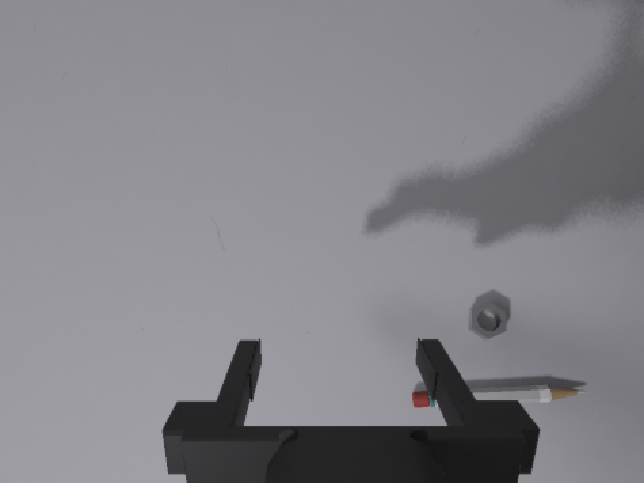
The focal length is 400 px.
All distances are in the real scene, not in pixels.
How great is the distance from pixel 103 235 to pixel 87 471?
16.6 centimetres

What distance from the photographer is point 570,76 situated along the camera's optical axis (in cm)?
28.7

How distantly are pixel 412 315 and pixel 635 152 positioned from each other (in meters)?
0.17

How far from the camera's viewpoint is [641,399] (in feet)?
0.73

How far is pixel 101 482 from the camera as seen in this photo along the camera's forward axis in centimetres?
25.3

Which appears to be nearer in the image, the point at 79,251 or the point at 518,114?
the point at 518,114

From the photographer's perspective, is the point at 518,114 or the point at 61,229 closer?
the point at 518,114

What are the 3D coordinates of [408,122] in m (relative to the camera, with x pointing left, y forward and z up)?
(-0.061, 0.295, 0.084)

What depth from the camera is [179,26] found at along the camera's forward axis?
35.6 centimetres

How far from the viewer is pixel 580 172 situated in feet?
0.87

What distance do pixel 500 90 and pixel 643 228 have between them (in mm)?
127

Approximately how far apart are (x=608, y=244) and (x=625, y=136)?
0.244 feet

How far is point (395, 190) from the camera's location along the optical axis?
28.2cm

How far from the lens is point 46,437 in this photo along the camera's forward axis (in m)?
0.27

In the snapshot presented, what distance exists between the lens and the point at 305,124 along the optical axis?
0.31m

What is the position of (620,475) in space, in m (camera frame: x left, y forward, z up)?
(-0.161, 0.213, -0.127)
